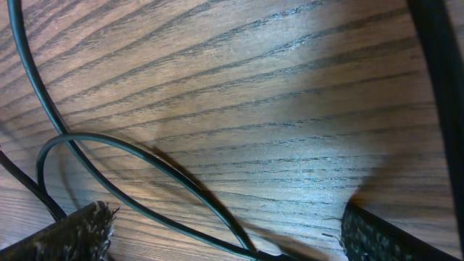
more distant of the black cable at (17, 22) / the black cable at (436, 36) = The black cable at (17, 22).
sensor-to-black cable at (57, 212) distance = 0.174 m.
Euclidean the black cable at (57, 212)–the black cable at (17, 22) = 0.132 m.
